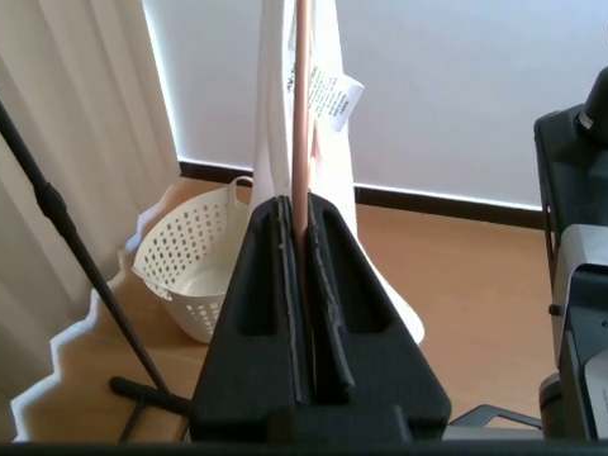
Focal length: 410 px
closer one? the spot at pixel (202, 147) / the spot at pixel (46, 41)
[a] the spot at pixel (46, 41) [b] the spot at pixel (202, 147)
[a]
Camera-to-spot at pixel (109, 347) range?
[a] 28 inches [b] 48 inches
[b]
What is the distance between the camera and the spot at pixel (370, 139)?
[a] 32 inches [b] 53 inches
[b]
Find out if the spot at pixel (170, 430) is farther than 90 inches from the camera
[a] Yes [b] No
[b]
What distance is the spot at pixel (43, 402) from the camera at?
[a] 80 inches [b] 43 inches
[b]
What is the distance between the spot at pixel (170, 430) and the spot at pixel (109, 347), measured point to point?
[a] 20 inches [b] 13 inches [c] 9 inches
[b]
Report the depth value at the spot at pixel (65, 376).
[a] 23 inches [b] 45 inches
[b]
